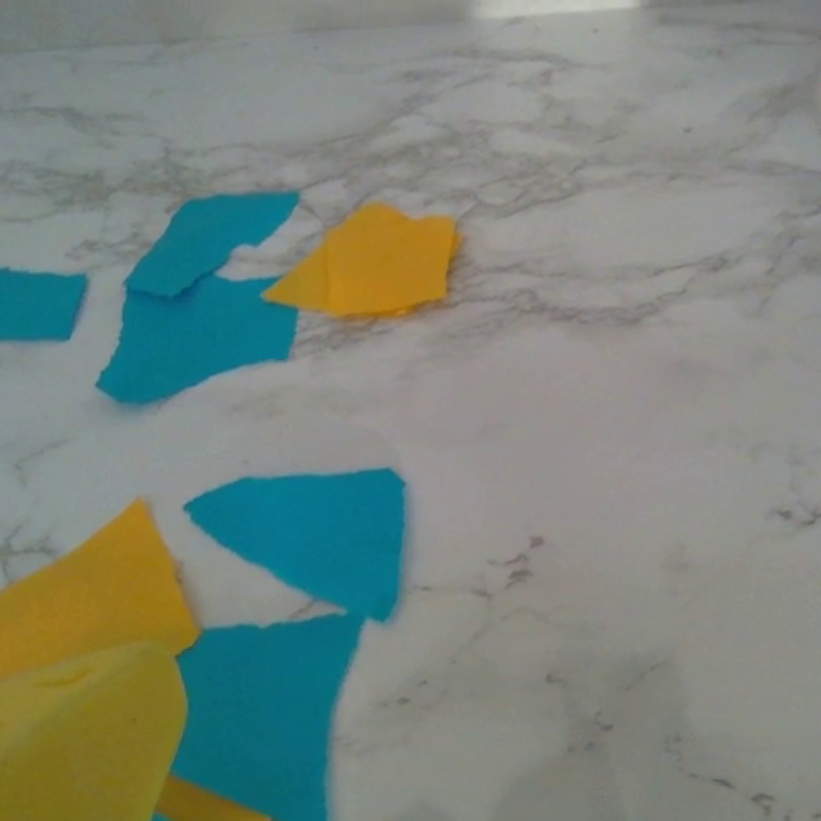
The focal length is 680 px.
[request] If the photo were rotated 90 degrees clockwise, which would be further left: the blue scrap at 314,533 or the orange scrap at 369,259?
a) the blue scrap
b) the orange scrap
[reply] a)
[request] Is 'go right' good advice for getting the gripper to the blue scrap at 314,533, judging by the camera view?
a) no
b) yes
[reply] a)
